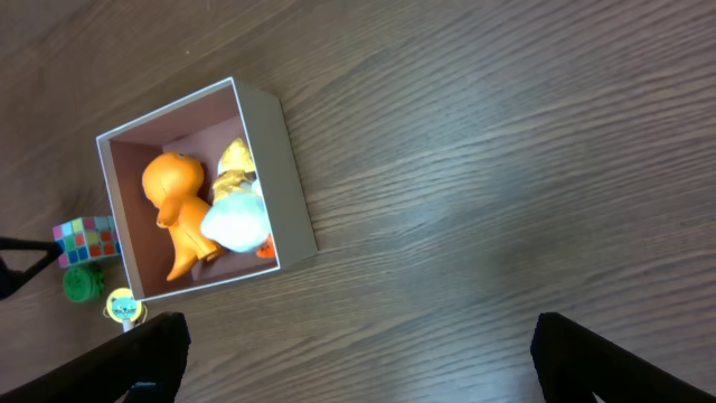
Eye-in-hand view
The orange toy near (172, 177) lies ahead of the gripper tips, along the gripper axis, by 319 mm.
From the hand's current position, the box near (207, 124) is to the left.
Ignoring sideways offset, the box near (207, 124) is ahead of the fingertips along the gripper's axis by 380 mm.
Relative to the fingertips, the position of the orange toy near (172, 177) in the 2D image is higher.
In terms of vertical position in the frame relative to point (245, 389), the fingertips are further up.
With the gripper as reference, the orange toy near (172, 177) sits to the left.
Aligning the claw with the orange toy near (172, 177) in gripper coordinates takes 213 mm left and 79 mm down.
